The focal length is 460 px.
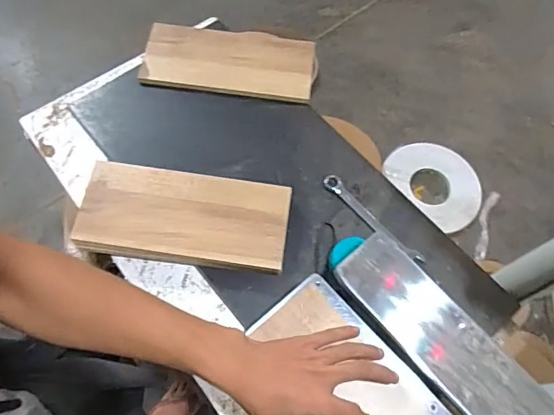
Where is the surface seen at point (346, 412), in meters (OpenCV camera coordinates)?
(0.073, 0.216, 0.491)

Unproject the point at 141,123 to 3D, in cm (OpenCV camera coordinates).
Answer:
(-22.7, -14.2, 77.4)

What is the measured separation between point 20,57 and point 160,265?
5.017 feet

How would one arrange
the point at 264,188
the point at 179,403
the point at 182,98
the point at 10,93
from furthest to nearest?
1. the point at 10,93
2. the point at 179,403
3. the point at 182,98
4. the point at 264,188

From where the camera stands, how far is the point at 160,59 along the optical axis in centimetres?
81.2

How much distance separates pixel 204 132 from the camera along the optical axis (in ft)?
2.53

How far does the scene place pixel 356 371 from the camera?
496mm

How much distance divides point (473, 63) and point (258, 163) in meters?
1.60

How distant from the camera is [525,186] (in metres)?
1.72

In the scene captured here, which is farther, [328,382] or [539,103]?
[539,103]

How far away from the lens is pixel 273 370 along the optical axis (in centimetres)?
46.1

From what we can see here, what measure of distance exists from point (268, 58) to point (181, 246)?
1.241ft

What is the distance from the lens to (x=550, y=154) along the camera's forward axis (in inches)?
73.52

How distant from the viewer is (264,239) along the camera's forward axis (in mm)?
659

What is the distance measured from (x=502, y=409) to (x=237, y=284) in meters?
0.36

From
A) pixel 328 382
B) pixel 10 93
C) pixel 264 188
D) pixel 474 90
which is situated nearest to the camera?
pixel 328 382

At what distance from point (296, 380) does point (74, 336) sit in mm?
218

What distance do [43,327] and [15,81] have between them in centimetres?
169.8

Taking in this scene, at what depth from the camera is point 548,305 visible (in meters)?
1.62

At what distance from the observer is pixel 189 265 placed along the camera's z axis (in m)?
0.69

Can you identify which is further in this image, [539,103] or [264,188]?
[539,103]

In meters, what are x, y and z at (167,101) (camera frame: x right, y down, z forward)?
(-0.189, -0.184, 0.797)

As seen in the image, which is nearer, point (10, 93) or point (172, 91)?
point (172, 91)
